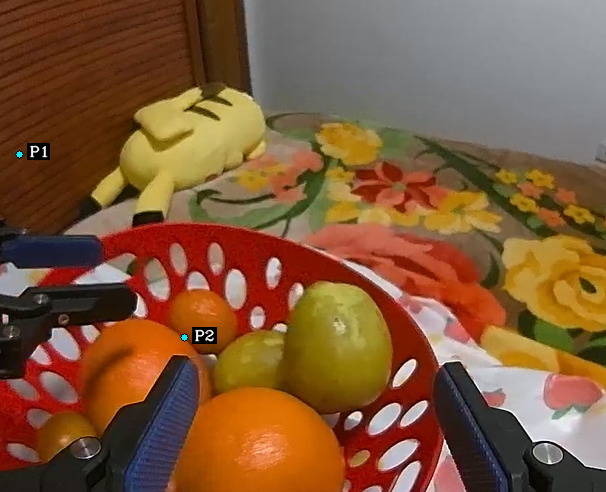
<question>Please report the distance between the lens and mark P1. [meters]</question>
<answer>0.732 m.</answer>
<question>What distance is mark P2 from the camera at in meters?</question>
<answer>0.252 m.</answer>
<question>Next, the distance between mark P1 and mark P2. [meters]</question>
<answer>0.742 m.</answer>
